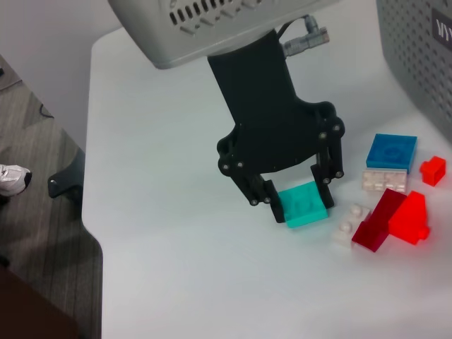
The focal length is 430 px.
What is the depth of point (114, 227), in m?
0.400
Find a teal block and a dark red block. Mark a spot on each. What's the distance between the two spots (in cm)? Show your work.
Teal block: at (305, 204), depth ≈ 33.3 cm
Dark red block: at (378, 220), depth ≈ 30.3 cm
Offset across the image ≈ 4.7 cm
Depth offset = 33.3 - 30.3 = 3.0 cm
Total distance = sqrt(offset across the image^2 + depth offset^2) = sqrt(4.7^2 + 3.0^2) = 5.6 cm
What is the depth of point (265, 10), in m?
0.202
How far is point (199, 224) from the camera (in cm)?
36.8
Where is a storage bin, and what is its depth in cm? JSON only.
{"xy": [417, 57], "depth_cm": 32.3}
